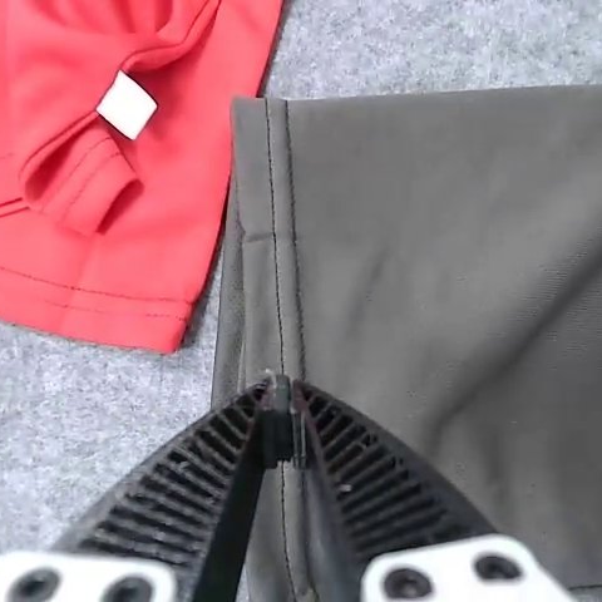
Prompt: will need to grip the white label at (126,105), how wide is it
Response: about 1.7 centimeters

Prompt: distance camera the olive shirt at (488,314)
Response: about 18.1 centimeters

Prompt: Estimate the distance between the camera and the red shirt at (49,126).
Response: about 18.9 centimeters

